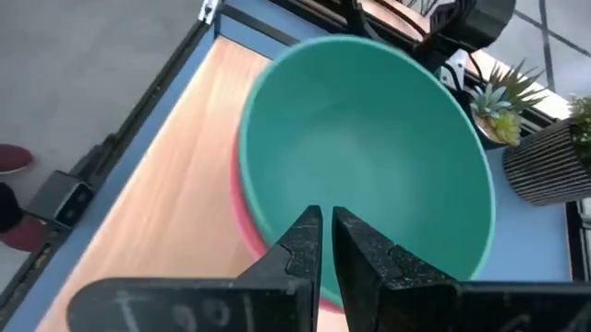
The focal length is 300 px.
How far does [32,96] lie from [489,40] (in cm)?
149.8

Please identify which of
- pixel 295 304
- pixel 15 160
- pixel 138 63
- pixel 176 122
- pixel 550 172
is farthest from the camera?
pixel 138 63

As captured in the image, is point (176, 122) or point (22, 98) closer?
point (176, 122)

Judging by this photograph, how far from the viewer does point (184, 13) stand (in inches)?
58.76

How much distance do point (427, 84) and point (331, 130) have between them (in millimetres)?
66

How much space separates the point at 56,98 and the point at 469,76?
1431 mm

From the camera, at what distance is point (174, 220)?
0.688 ft

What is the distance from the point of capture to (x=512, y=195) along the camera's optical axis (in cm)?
54.8

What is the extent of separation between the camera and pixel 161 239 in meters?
0.20

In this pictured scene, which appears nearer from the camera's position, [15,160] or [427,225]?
[427,225]

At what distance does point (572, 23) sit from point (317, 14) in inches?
138.43

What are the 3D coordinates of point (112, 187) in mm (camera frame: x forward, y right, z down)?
(335, -214, 22)

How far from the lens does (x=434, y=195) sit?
193 millimetres

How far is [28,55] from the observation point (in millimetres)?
1187

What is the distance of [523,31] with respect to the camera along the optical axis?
97.61 inches

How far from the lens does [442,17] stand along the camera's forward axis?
18.77 inches

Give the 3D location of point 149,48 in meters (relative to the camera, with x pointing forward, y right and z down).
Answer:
(1.371, -0.703, -0.554)
